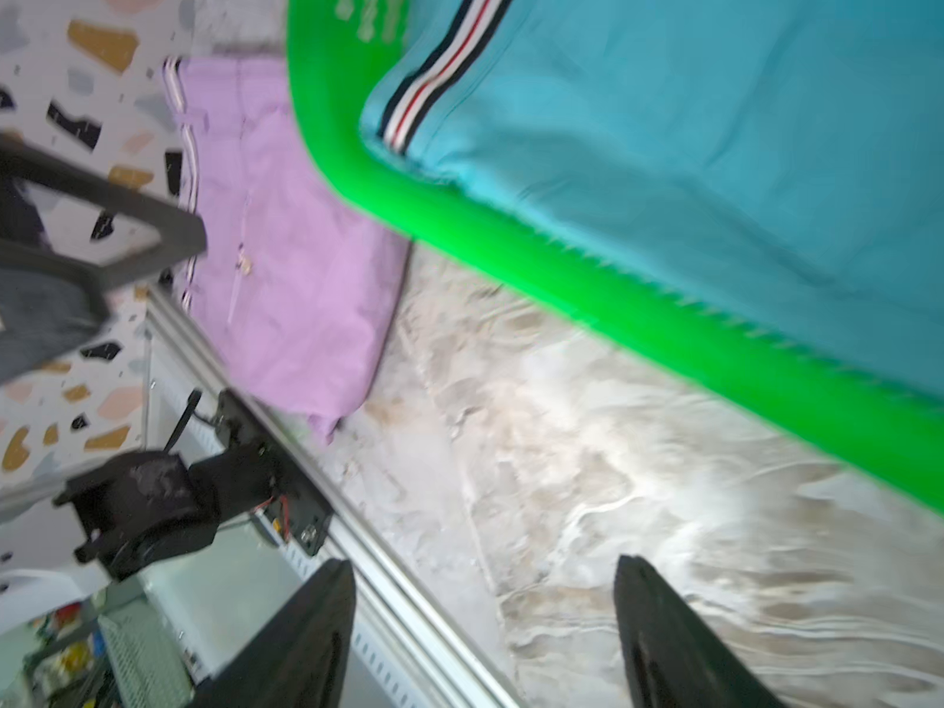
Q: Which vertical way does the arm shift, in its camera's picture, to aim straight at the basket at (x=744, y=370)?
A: up
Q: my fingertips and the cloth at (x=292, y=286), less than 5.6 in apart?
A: no
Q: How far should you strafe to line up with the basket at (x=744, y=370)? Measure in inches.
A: 2.8 right
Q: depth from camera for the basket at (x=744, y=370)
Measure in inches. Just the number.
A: 4.4
